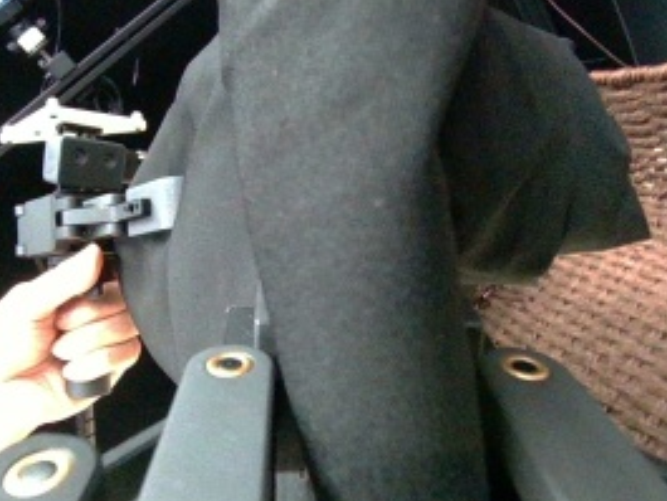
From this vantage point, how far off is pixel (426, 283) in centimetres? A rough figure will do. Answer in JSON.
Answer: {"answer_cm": 6}
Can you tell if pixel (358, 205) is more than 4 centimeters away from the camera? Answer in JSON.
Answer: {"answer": true}
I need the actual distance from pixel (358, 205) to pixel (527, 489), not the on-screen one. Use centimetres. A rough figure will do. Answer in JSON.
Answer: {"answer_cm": 4}
